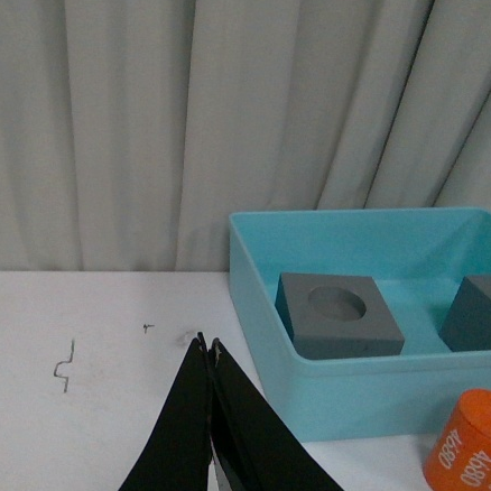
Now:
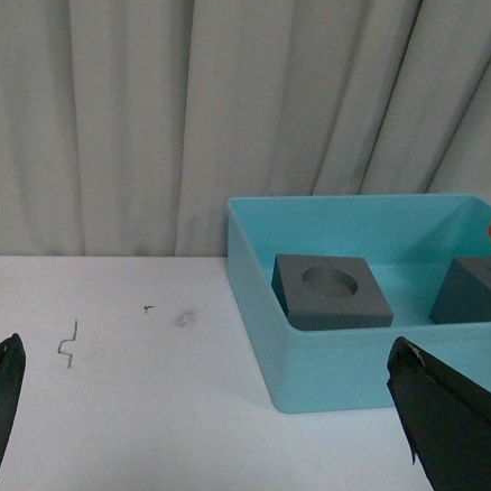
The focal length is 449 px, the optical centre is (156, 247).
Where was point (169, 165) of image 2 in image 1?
[169, 178]
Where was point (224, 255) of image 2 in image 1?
[226, 269]
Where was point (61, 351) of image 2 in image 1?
[56, 374]
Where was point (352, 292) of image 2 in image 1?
[360, 314]
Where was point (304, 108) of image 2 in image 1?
[309, 119]
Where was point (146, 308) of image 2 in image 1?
[145, 327]
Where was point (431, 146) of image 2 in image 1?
[440, 158]
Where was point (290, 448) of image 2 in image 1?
hidden
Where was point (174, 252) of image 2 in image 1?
[174, 267]
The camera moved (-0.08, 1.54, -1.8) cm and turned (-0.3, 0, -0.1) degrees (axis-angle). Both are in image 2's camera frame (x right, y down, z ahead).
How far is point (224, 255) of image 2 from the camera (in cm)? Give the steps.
Same point in image 1: (226, 269)
Lens distortion: small
With the camera's turn undone = (226, 269) rotated by (0.3, 0, 0.1) degrees = (226, 267)
Disparity in y = 267 - 255 = 12 px
Pixels from centre = 267 - 247 = 20 px
Depth = (focal length · move down - pixels from centre · move ahead) / disparity = (449 · 1.54 - 20 · (-1.8)) / 12 = (691.46 - (-36)) / 12 = 727.46 / 12 = 60.6 cm
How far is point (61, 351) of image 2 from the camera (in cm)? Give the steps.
Same point in image 1: (56, 374)
Lens distortion: small
With the camera's turn undone = (56, 374) rotated by (0.3, 0, 0.1) degrees = (56, 371)
Disparity in y = 371 - 351 = 20 px
Pixels from centre = 371 - 247 = 124 px
Depth = (focal length · move down - pixels from centre · move ahead) / disparity = (449 · 1.54 - 124 · (-1.8)) / 20 = (691.46 - (-223.2)) / 20 = 914.66 / 20 = 45.7 cm
